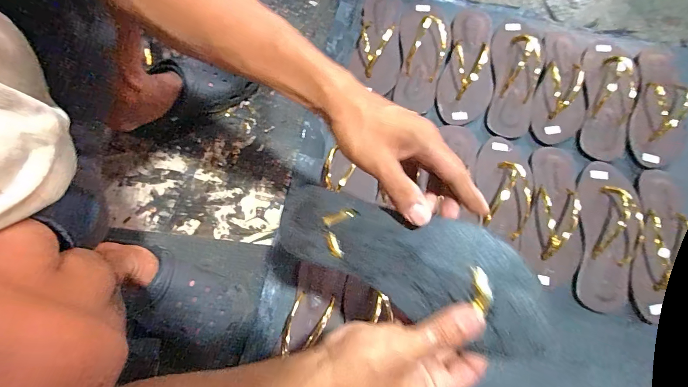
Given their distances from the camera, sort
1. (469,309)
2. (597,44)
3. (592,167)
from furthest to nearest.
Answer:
(597,44) → (592,167) → (469,309)

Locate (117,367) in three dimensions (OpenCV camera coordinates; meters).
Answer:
(-0.136, 0.105, 0.202)

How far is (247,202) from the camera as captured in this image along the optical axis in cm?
55.5

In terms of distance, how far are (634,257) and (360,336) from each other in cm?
50.7

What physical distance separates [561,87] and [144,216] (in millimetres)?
742

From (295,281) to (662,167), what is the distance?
0.63m

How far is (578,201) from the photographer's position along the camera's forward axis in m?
0.53

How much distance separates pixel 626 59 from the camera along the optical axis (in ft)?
1.88

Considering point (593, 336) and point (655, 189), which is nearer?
point (593, 336)

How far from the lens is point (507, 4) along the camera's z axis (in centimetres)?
64.2

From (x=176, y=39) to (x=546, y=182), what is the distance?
0.55 meters

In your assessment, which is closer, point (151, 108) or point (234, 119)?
point (151, 108)

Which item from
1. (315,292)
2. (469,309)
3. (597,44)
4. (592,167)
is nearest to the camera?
(469,309)

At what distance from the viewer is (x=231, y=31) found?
0.27 meters

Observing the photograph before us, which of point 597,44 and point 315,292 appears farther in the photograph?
point 597,44

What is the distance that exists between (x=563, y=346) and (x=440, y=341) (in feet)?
1.26

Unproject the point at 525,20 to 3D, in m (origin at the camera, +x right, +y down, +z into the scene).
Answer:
(0.338, -0.323, 0.624)

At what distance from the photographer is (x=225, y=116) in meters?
0.60

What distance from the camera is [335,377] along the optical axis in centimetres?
24.1

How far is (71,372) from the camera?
0.17m

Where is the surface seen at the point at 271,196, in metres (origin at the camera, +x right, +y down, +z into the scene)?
(-0.122, 0.005, 0.558)

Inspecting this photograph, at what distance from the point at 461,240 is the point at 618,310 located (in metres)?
0.42

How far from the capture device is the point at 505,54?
1.945 ft
